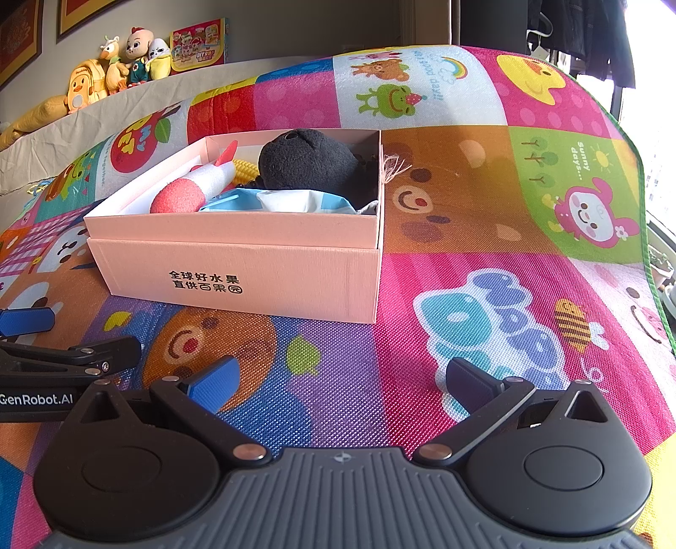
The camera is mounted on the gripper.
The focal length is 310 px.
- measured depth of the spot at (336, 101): 319 millimeters.
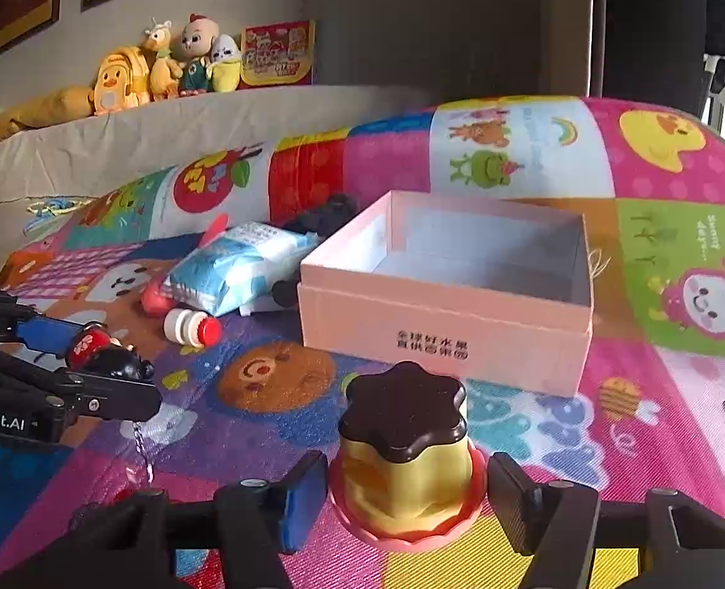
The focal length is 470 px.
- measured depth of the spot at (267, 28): 1296 millimeters.
